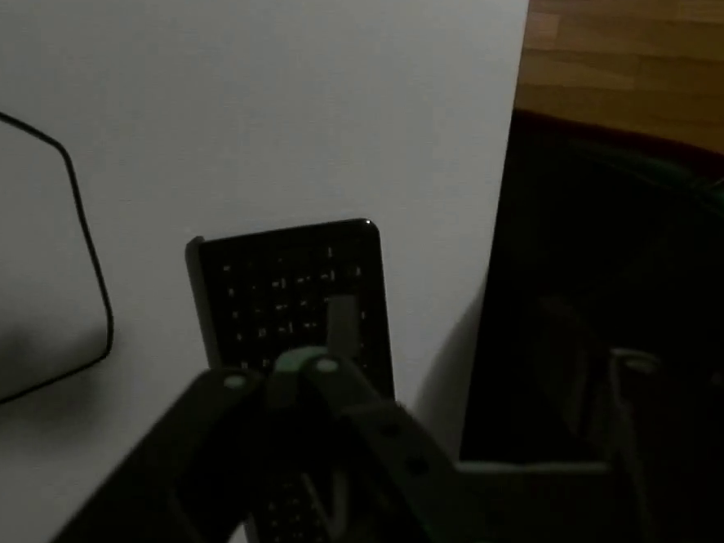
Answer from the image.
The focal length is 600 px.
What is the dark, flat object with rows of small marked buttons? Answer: A black keyboard.
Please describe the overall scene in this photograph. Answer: In a dimly lit setting, a dark gripper reaches over a black keyboard that rests on a pale surface. A thin black cable bends across the left side of that surface. To the right are very dark, indistinct items, with a wooden floor visible in the upper corner.
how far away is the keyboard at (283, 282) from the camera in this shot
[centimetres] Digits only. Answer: 46.1
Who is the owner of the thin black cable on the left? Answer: The photograph does not reveal its owner.
